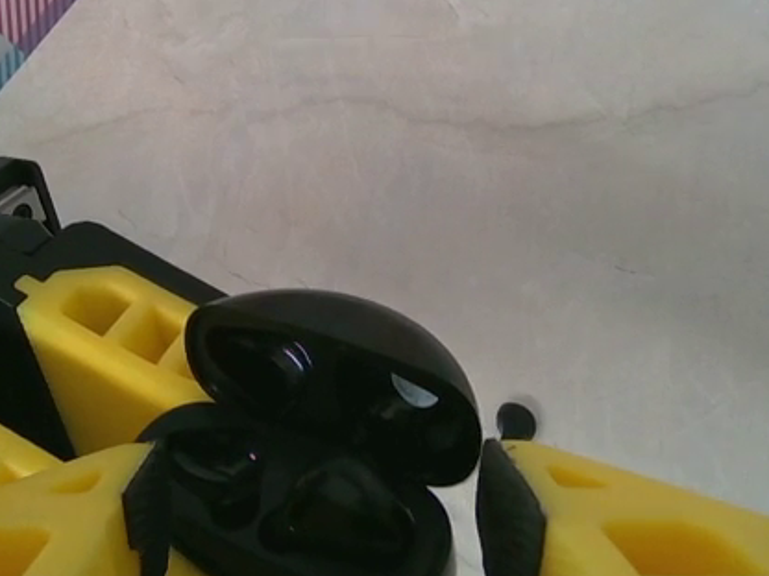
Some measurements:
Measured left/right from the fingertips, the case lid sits 0.1 cm to the right.
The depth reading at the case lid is 10.3 cm.
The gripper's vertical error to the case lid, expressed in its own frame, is 0.7 cm up.
